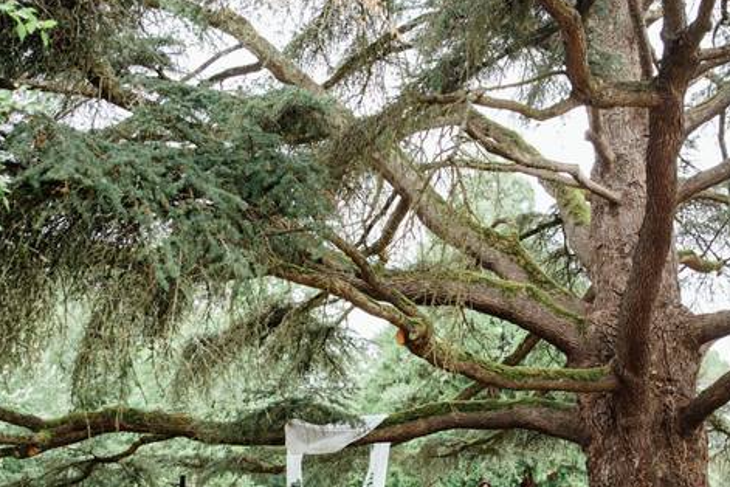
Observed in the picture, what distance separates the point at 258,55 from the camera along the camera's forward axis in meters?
10.1

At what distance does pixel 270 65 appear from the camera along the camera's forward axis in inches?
388

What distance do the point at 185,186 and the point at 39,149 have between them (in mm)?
978

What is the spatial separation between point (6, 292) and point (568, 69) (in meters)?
4.17

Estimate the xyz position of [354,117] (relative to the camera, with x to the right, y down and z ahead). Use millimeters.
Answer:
(-79, -946, 7870)

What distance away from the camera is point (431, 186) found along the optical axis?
7.56 m

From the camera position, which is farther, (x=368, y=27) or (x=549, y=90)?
(x=549, y=90)

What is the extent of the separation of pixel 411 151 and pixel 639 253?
2338mm

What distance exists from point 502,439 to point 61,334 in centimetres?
720

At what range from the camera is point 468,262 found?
9.39 metres

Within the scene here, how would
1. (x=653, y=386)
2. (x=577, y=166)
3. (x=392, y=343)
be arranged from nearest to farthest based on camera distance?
(x=577, y=166), (x=653, y=386), (x=392, y=343)

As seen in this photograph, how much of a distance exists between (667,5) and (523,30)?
1109 mm

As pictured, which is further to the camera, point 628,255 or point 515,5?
point 628,255

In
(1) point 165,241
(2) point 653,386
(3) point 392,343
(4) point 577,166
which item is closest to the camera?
(1) point 165,241

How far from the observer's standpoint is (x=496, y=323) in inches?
838

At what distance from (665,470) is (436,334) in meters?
3.92

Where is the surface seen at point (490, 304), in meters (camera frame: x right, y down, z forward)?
(1.34, 0.65, 11.01)

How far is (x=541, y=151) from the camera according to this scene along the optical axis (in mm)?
13204

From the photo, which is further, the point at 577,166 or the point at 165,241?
the point at 577,166

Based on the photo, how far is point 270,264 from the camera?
24.6 ft

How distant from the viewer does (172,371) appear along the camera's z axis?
10.4 meters

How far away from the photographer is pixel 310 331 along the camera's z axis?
11.8 m

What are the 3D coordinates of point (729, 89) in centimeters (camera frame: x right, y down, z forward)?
(343, -145, 977)
